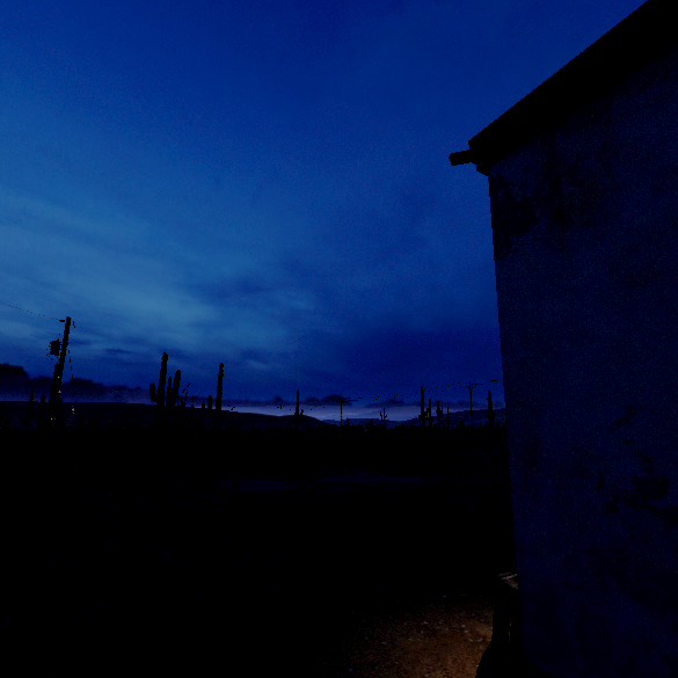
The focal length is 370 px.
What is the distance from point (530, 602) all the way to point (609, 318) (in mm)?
1665

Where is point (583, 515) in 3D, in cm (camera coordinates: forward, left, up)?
(192, -129, -93)

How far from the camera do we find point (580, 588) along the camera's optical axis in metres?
1.89

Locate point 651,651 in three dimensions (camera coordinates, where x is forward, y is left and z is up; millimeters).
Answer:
(1610, -1401, -1396)

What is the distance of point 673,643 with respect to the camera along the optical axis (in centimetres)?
155

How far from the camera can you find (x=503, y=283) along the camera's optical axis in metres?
2.52

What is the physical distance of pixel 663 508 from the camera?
1.64 meters

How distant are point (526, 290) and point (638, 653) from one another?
189cm

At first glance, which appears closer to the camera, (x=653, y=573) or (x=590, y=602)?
(x=653, y=573)

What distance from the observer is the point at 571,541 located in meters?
1.95

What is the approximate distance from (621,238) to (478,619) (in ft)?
14.5

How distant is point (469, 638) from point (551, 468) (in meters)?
2.98

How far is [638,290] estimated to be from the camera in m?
1.83

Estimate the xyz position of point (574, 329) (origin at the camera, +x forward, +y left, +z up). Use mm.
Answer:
(2076, -1335, 51)

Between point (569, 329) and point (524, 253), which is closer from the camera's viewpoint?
point (569, 329)

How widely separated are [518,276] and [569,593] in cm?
183

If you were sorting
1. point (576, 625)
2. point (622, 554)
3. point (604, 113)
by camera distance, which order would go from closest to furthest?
1. point (622, 554)
2. point (576, 625)
3. point (604, 113)

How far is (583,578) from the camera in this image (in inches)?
74.0

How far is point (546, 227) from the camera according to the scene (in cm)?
230

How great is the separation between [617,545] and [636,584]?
165 mm

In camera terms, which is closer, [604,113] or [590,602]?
[590,602]

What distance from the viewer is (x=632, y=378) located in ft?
5.93

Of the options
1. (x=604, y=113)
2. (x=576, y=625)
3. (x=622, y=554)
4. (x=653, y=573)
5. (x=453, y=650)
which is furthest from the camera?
(x=453, y=650)
